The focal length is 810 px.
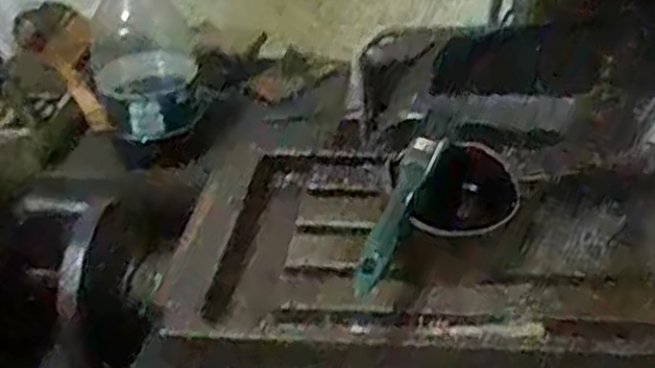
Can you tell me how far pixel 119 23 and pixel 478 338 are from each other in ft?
3.44

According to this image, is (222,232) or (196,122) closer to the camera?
(222,232)

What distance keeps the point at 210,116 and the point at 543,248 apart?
104.2 centimetres

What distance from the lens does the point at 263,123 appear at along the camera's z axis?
1629 mm

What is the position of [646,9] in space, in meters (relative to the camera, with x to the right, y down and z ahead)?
(0.305, -0.167, 0.755)

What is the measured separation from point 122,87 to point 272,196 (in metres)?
0.82

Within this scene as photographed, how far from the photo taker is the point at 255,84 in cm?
165.4

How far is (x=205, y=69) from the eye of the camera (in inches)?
62.61

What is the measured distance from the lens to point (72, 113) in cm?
147.1

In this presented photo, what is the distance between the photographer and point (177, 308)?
60.2 centimetres

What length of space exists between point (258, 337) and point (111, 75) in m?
0.96

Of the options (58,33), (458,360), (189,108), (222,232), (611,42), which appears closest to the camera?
(458,360)

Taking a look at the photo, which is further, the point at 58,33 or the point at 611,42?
the point at 58,33

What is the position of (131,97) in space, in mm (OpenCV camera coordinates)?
(-339, -151, 1448)

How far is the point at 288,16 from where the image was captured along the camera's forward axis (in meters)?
1.88

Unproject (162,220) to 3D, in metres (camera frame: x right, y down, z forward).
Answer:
(-0.308, 0.068, 1.557)

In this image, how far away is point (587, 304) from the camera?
572 mm

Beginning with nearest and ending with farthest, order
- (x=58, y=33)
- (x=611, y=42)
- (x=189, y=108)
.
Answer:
(x=611, y=42), (x=189, y=108), (x=58, y=33)

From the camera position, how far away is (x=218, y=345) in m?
0.59

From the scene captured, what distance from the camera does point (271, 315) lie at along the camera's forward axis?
0.60 meters

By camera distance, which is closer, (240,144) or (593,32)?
(593,32)

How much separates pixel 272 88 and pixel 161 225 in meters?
0.35

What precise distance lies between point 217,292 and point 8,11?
1.60 meters
